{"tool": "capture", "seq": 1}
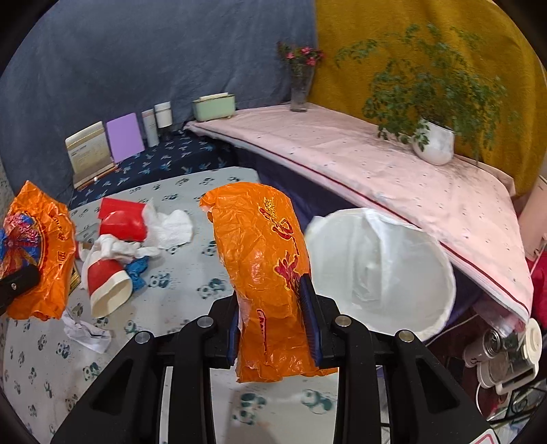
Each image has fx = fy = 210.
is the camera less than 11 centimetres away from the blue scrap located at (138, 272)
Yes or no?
no
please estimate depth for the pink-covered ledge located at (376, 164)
roughly 48.4 centimetres
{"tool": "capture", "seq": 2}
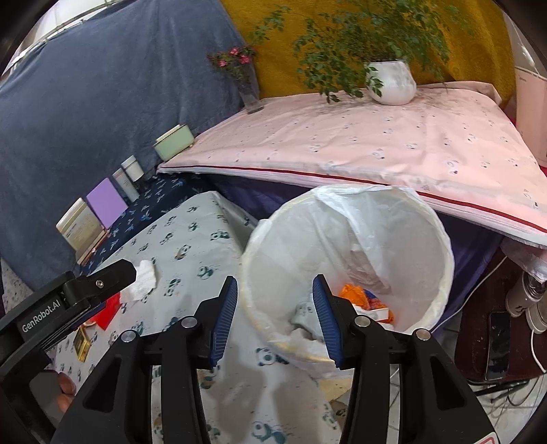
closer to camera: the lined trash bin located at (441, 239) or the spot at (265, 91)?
the lined trash bin located at (441, 239)
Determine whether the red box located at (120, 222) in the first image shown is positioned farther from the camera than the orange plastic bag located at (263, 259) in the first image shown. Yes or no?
yes
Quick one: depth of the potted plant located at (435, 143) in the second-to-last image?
roughly 48.1 centimetres
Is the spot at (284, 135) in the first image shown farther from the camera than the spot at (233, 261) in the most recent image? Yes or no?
yes
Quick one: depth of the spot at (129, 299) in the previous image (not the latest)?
roughly 23.3 centimetres
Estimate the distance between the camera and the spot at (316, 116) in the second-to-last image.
roughly 92.5 centimetres
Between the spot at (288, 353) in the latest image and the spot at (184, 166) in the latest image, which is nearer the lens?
the spot at (288, 353) in the latest image
